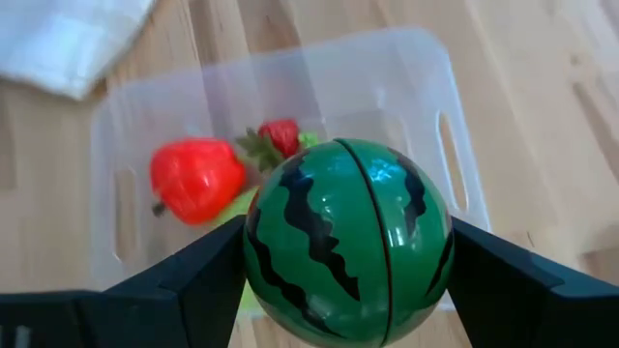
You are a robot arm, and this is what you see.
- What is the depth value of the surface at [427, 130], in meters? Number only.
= 0.233
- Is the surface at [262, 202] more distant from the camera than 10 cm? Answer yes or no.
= no
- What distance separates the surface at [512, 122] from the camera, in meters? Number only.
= 0.226
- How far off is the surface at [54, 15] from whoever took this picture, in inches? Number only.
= 10.5
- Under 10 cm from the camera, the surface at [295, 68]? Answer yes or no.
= no
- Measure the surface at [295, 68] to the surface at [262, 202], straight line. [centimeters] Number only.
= 19.7
